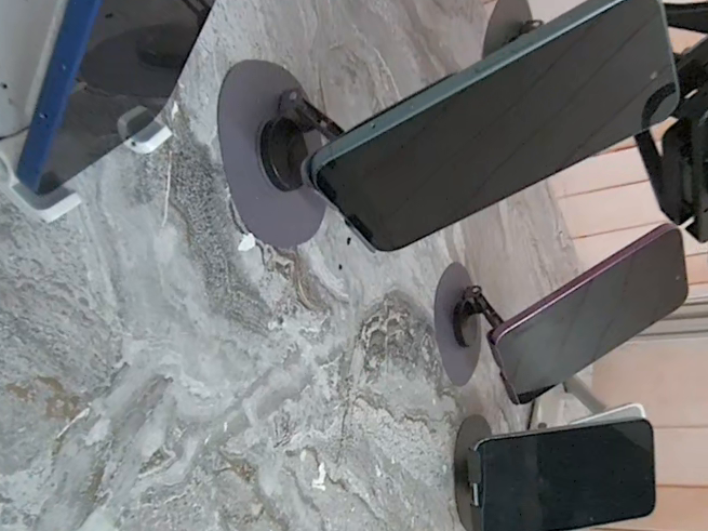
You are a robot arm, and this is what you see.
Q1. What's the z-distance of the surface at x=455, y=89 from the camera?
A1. approximately 11.2 inches

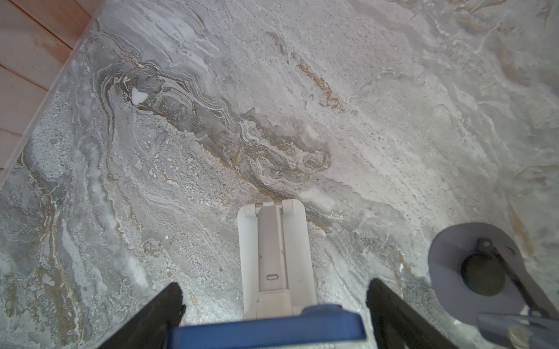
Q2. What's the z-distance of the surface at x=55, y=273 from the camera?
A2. approximately 8.0 inches

